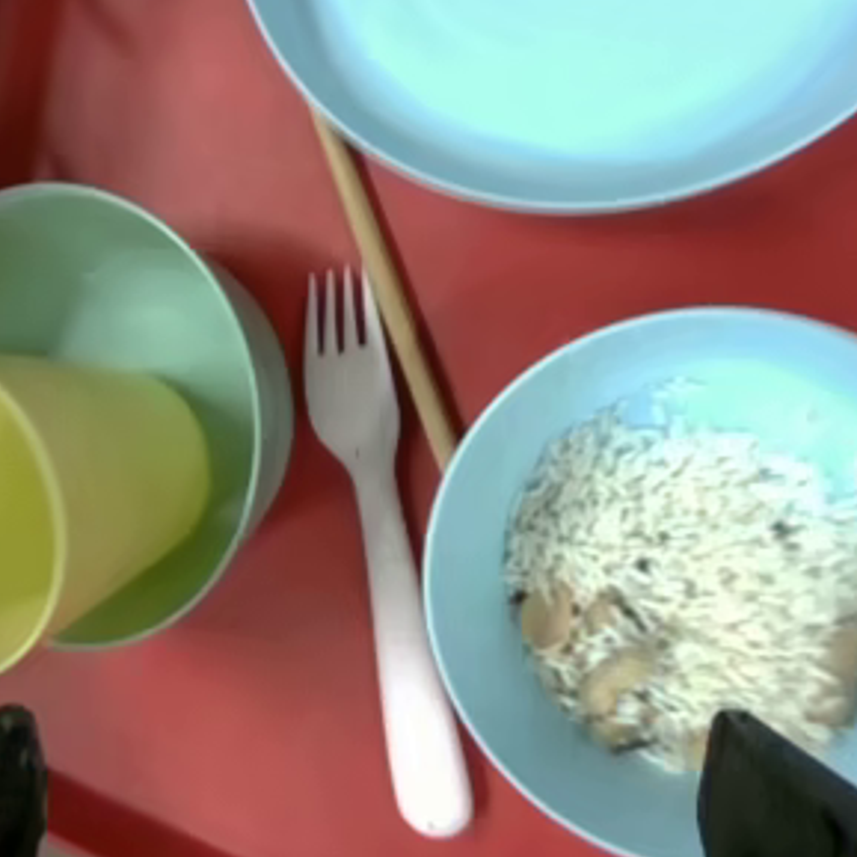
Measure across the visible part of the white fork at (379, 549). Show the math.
Physical span ≈ 15.6 cm
Edges: (328, 273), (432, 833)
Span in pixels = √((432 − 328)² + (833 − 273)²) = 570 px
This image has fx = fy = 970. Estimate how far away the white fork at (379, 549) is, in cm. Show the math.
Depth = focal length × physical span ÷ span in pixels = 970 × 15.6 ÷ 570 = 26.5 cm
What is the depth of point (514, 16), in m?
0.240
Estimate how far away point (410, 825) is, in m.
0.272
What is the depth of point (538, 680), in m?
0.236
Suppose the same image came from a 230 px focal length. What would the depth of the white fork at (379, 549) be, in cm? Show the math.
Depth = focal length × physical span ÷ span in pixels = 230 × 15.6 ÷ 570 = 6.3 cm
